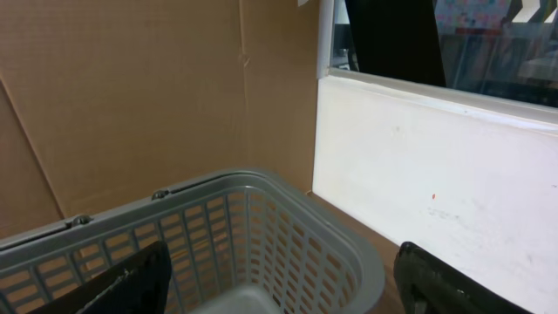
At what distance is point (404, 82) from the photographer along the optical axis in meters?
0.598

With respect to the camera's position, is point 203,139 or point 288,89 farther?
point 288,89

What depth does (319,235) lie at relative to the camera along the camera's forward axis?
14.03 inches

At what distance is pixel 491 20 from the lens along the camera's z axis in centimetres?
46.7

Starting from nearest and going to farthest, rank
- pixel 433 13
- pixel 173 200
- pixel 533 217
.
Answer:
pixel 173 200, pixel 533 217, pixel 433 13

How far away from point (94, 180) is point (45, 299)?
0.652 feet

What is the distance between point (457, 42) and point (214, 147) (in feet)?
1.685

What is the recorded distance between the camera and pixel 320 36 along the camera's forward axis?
2.270ft

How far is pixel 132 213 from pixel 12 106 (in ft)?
0.731

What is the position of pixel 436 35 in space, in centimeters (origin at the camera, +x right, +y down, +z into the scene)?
(29.6, -23.2, 53.4)

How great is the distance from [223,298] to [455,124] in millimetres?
537

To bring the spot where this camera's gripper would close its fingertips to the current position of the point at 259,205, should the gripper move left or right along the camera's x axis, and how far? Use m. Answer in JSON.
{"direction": "left", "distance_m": 0.034}

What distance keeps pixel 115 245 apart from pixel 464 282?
16.58 inches

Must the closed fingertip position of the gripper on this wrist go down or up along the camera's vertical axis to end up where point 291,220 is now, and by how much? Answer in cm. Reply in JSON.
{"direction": "down", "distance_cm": 5.5}

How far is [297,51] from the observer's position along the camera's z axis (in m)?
0.664

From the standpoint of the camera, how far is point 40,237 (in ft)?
1.078

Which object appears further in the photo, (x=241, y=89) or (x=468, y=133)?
(x=241, y=89)

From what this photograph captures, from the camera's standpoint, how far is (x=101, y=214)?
36.9cm

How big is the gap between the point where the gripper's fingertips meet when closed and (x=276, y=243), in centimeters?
37.3

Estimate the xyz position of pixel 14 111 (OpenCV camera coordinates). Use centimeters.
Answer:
(-36.9, -6.4, 38.9)

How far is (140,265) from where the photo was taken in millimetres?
79

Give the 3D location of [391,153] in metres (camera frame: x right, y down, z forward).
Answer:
(0.248, -0.010, 0.638)

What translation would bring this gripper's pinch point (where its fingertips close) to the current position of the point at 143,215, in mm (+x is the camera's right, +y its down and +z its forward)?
(-189, 46, 295)

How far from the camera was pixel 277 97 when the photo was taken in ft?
2.210

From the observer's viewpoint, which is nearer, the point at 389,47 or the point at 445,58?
the point at 445,58

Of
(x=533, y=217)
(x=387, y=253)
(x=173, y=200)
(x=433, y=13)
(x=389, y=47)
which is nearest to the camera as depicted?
(x=173, y=200)

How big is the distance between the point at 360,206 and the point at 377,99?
28.7cm
